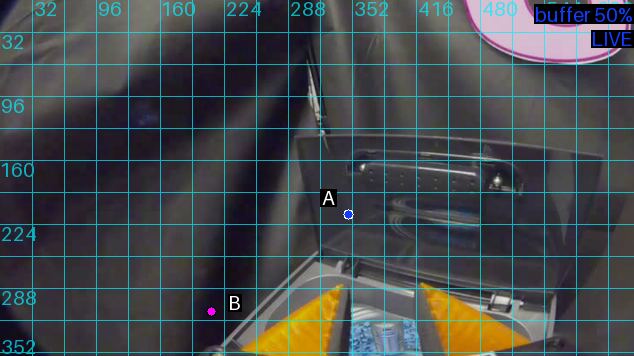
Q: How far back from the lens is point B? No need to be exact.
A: 42cm.
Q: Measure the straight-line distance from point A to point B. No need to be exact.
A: 33cm.
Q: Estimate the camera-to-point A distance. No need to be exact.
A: 33cm.
